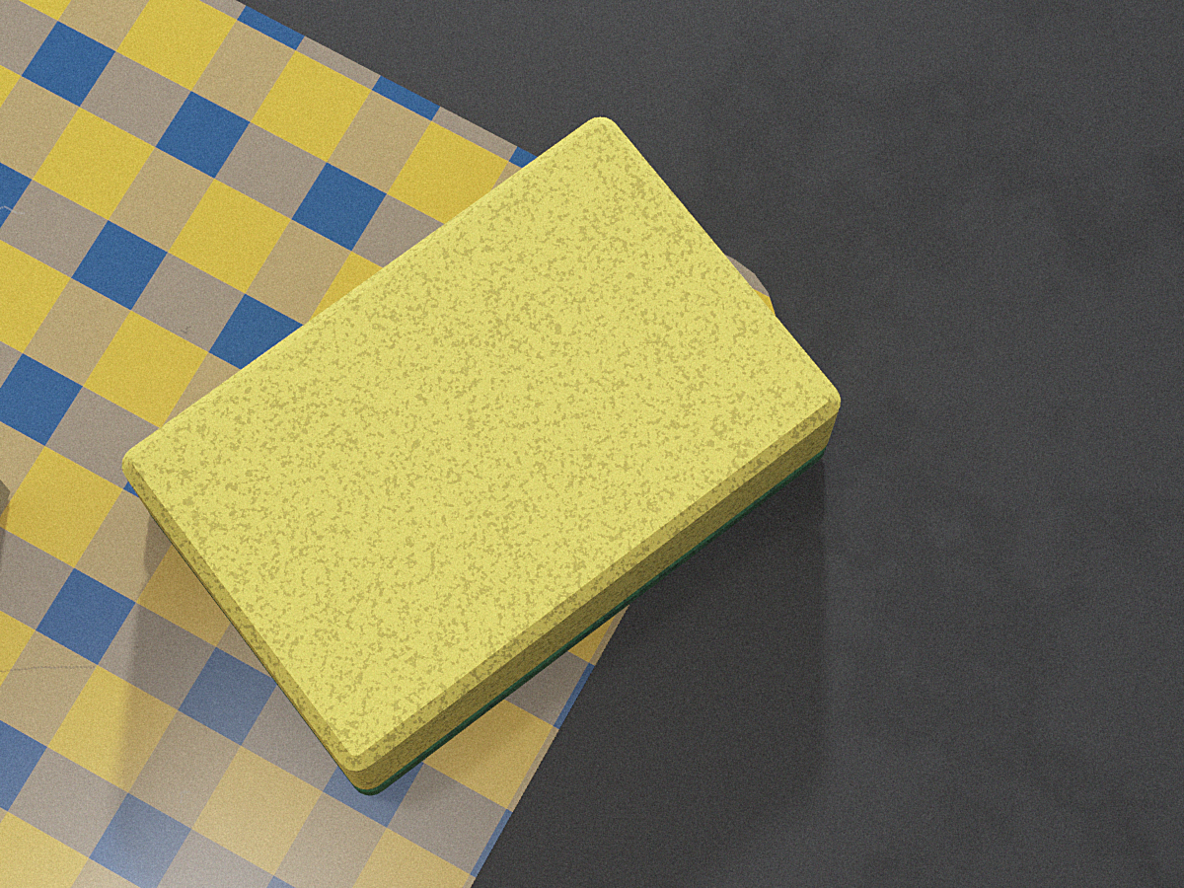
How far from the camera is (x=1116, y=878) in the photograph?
0.423m

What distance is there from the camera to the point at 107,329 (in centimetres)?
44.7

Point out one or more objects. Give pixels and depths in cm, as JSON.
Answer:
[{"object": "sponge", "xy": [484, 452], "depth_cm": 41.0}]

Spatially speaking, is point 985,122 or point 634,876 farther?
point 985,122

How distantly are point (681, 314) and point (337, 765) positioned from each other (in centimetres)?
9.1

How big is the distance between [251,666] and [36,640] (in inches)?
1.41

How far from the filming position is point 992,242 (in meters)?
0.452

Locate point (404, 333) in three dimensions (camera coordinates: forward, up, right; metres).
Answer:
(0.415, 0.018, -0.030)

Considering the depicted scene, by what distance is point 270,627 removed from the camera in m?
0.403

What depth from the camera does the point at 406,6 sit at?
46.4cm

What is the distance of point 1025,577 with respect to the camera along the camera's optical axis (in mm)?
436

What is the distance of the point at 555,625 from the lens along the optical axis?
15.94 inches

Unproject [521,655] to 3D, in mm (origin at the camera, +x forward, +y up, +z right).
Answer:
(407, -33, -11)

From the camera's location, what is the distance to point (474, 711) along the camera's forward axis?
42.0cm

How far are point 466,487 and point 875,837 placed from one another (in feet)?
0.289

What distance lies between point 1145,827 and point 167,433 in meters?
0.169
